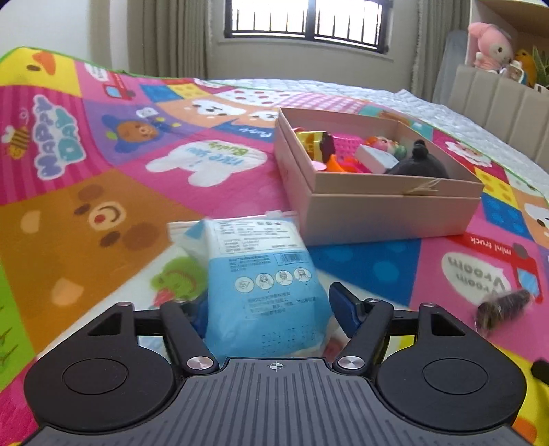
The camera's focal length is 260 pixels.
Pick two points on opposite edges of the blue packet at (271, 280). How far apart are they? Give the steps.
Physical size ≈ 5.6 cm
Endpoints: (207, 297), (315, 270)
Apparent size = √((315 - 207)² + (297 - 270)²) = 111 px
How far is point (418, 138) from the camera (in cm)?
30.7
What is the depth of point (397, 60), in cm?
174.0
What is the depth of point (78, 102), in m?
0.309
